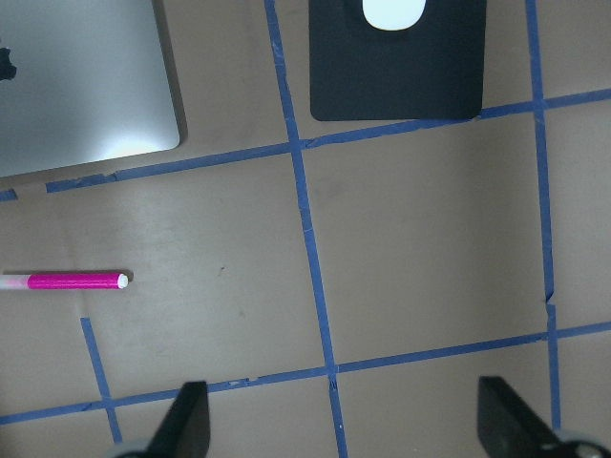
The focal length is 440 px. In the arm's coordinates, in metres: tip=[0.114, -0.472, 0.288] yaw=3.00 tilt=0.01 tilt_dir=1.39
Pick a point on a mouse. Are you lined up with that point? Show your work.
Mouse: pixel (387, 14)
Going straight down, the gripper lands at: (320, 250)
Gap right in the picture ≈ 0.063 m
Gap up in the picture ≈ 0.217 m
Picture right, in the arm's axes = (cos(yaw), sin(yaw)) = (cos(3.00), sin(3.00)) = (-0.990, 0.141)
Picture up, in the arm's axes = (-sin(yaw), cos(yaw)) = (-0.141, -0.990)
Move = gap right * picture right + gap up * picture up = 0.063 * (-0.990, 0.141) + 0.217 * (-0.141, -0.990) = (-0.093, -0.206) m
Target = tip + move = (0.114, -0.472) + (-0.093, -0.206) = (0.021, -0.678) m
Distance to move = sqrt((-0.093)^2 + (-0.206)^2) = 0.226 m
Lined up (within 0.02 m)? 0.226 >= 0.02, so no
